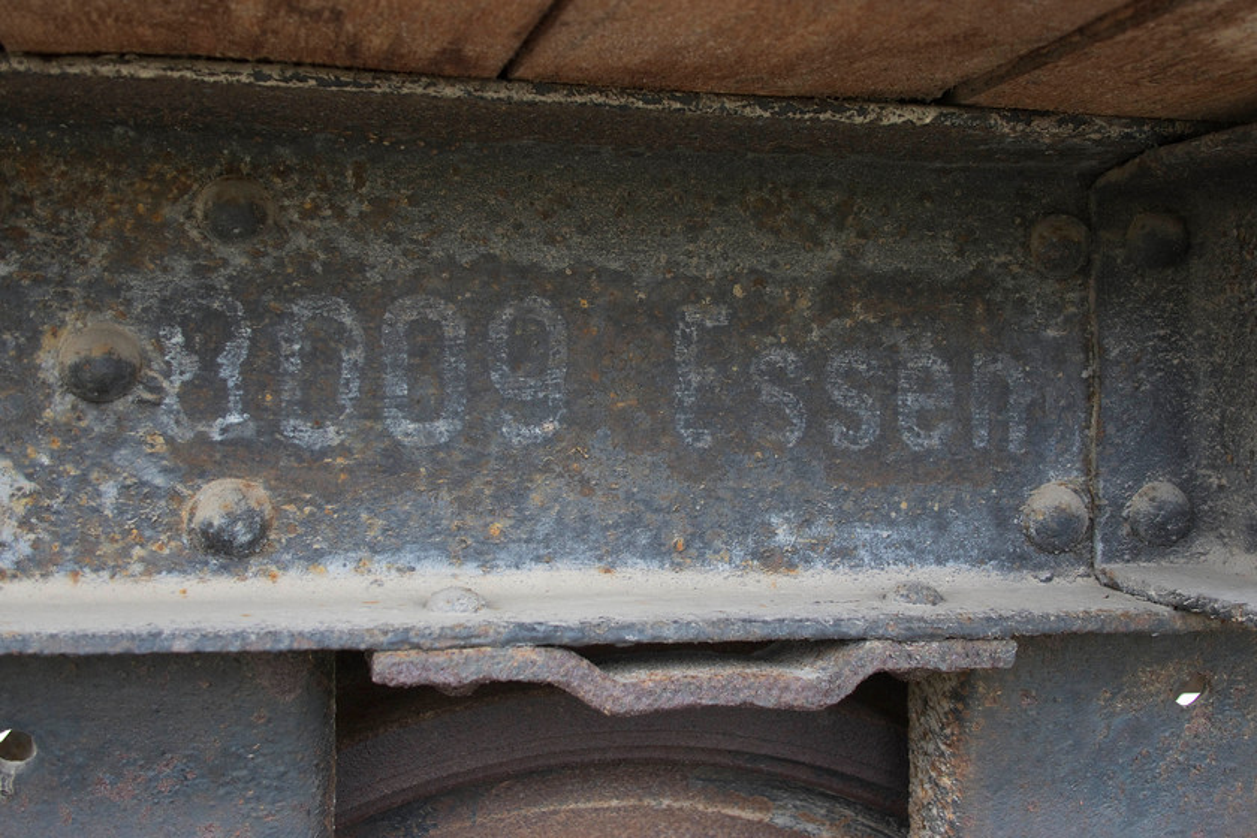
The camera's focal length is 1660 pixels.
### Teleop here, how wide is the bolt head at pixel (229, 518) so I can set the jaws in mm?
35 millimeters

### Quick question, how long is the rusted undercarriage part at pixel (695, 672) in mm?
255 millimeters

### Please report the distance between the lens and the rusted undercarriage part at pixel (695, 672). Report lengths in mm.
665 millimeters

